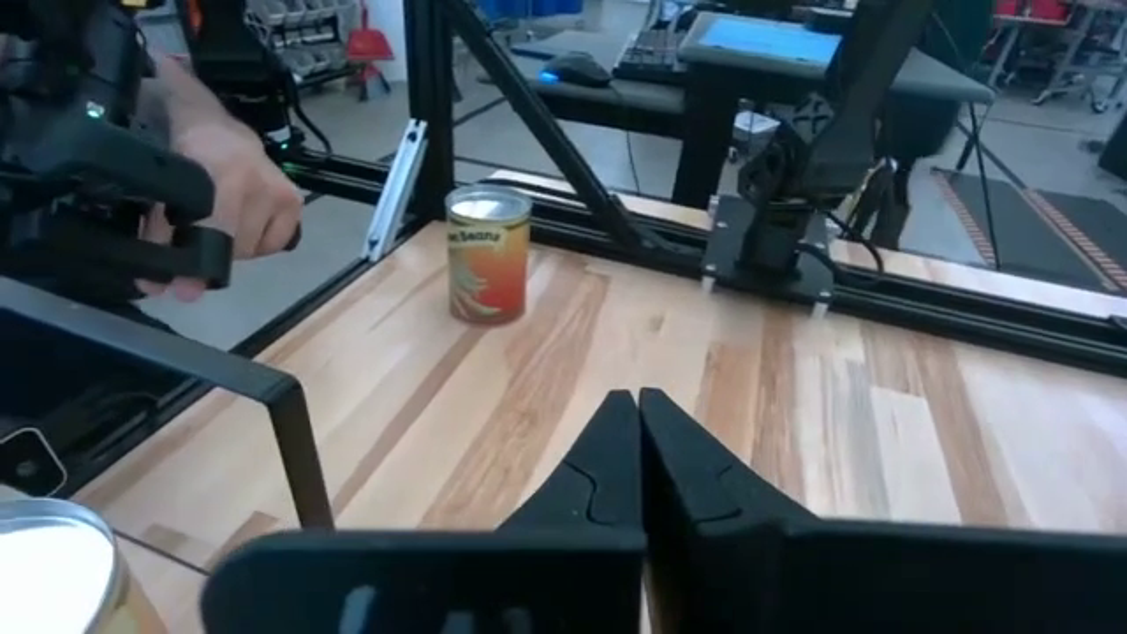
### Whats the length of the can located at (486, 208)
approximately 11.3 cm

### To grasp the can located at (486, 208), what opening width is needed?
approximately 6.1 cm

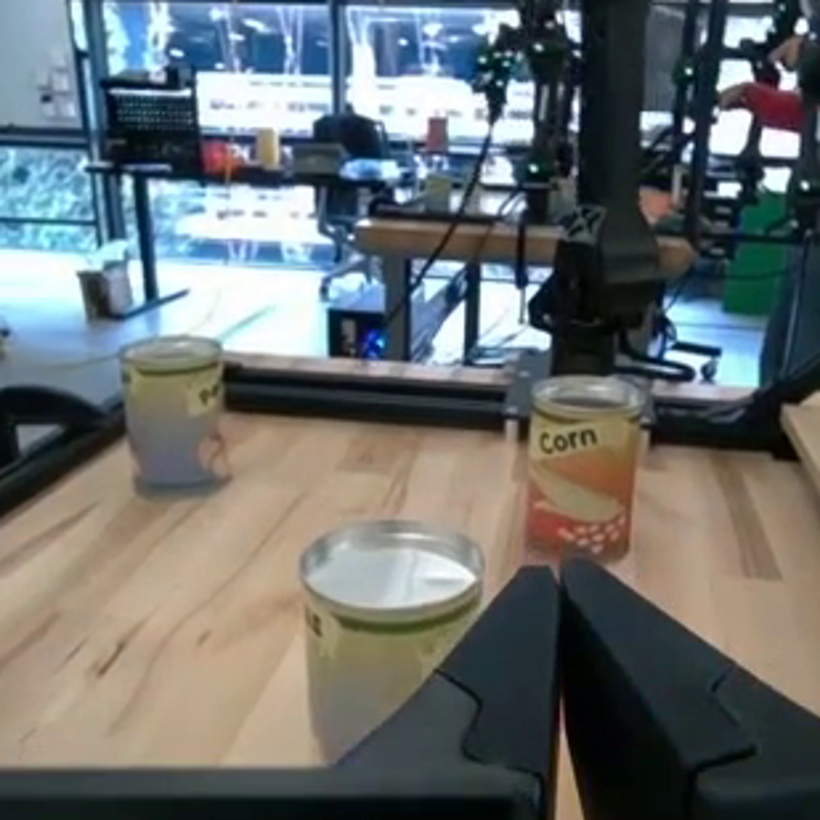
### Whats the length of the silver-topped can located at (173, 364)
approximately 10.4 cm

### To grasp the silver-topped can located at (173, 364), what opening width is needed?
approximately 6.2 cm

